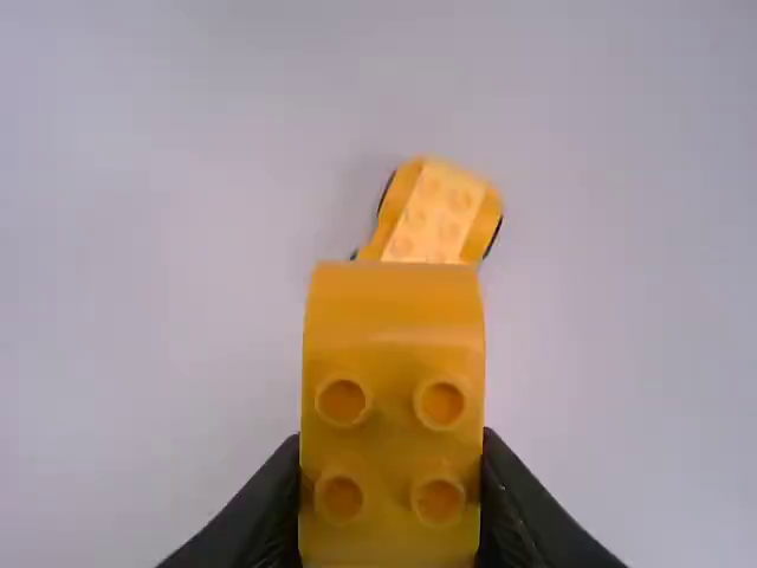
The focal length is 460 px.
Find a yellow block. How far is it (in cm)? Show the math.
Location: (393, 434)
Edges: (301, 412), (483, 417)
Apparent size = √((483 - 301)² + (417 - 412)²) = 182 px
Physical size ≈ 3.2 cm
Depth = focal length × physical size / apparent size = 460 × 3.2 / 182 = 8.1 cm
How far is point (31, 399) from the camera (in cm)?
22.5
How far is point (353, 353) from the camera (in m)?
0.079
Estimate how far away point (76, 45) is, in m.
0.266
